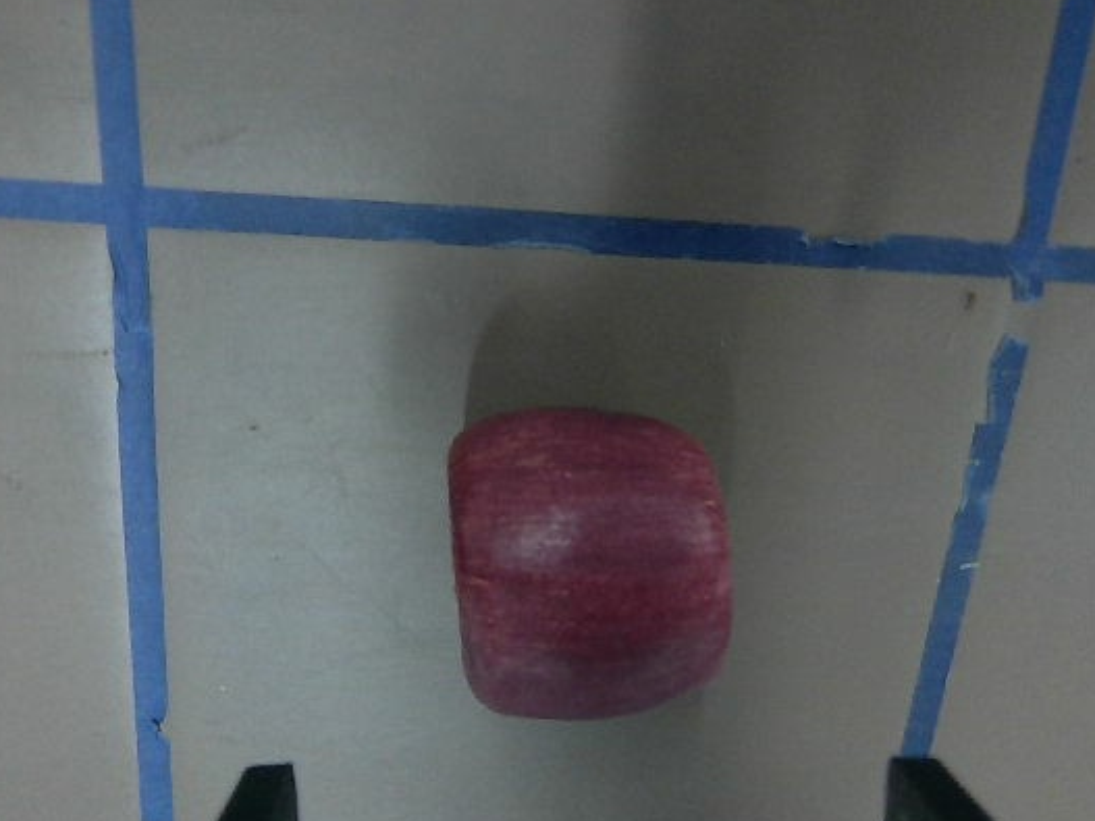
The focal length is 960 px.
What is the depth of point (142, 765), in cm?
29.9
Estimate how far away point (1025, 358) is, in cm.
27.0
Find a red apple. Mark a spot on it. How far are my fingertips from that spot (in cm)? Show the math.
Where the fingertips would meet: at (585, 781), depth ≈ 16.0 cm
Red apple: at (584, 514), depth ≈ 21.2 cm
Ahead = object depth - fingertip depth = 21.2 - 16.0 = 5.2 cm
Right of the fingertips ≈ 0.4 cm
Down from the fingertips ≈ -4.0 cm
Total distance = √(ahead² + right² + down²) = √(5.2² + 0.4² + (-4.0)²) = 6.6 cm
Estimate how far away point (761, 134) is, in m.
0.25
